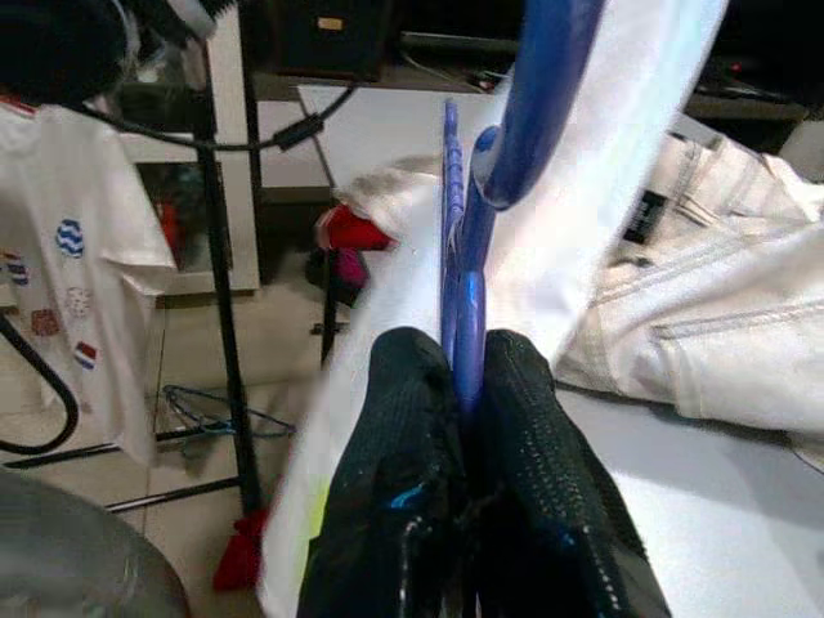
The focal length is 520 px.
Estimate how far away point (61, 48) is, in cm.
22.4
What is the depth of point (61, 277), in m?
0.620
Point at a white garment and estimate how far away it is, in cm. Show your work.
Position in the image: (86, 258)
Edges: (12, 283), (166, 283)
Apparent size = 166 - 12 = 154 px
Physical size: about 18.9 cm
Depth = focal length * physical size / apparent size = 520 * 18.9 / 154 = 63.8 cm
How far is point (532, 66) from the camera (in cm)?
5.1
